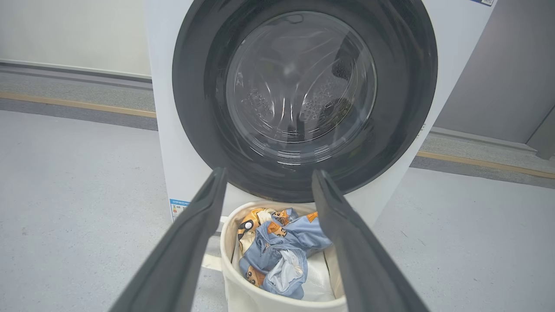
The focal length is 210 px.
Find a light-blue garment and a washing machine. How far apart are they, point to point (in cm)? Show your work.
Light-blue garment: at (280, 248), depth ≈ 44.8 cm
Washing machine: at (303, 85), depth ≈ 44.5 cm
Offset across the image ≈ 35.0 cm
Depth offset = 44.8 - 44.5 = 0.3 cm
Distance = √(offset across the image² + depth offset²) = √(35.0² + 0.3²) = 35.0 cm
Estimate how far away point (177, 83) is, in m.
0.39
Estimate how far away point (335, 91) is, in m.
0.44
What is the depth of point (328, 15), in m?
0.35
